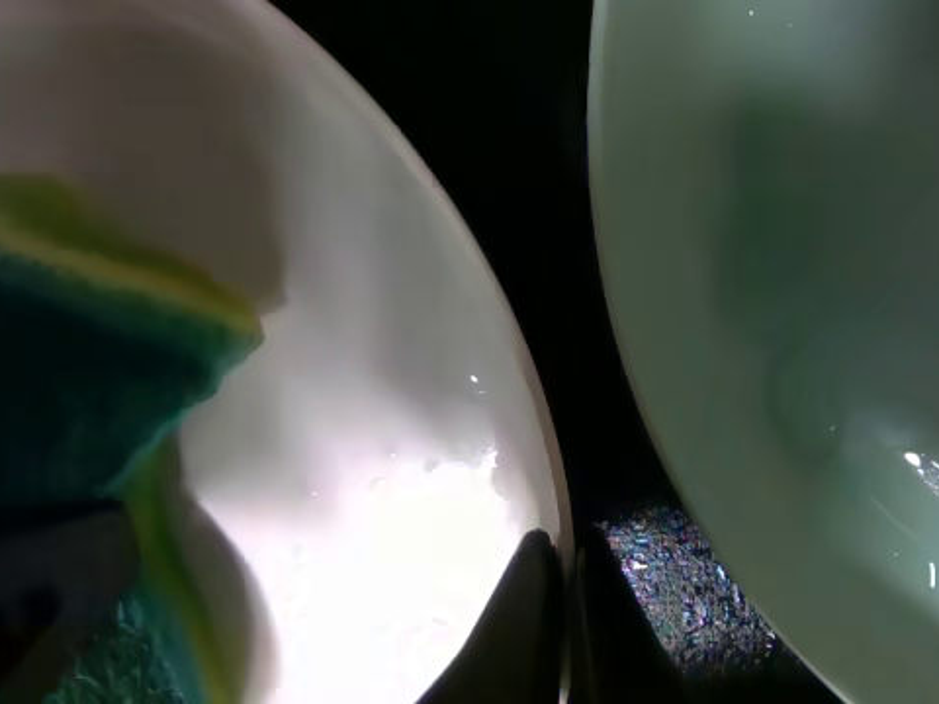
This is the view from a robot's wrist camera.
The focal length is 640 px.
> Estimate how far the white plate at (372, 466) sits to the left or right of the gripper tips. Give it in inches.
From here, 1.2 in to the left.
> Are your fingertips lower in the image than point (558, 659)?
No.
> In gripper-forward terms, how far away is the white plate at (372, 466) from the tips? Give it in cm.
I'd say 1.8 cm.
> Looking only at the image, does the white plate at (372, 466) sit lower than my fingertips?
No.
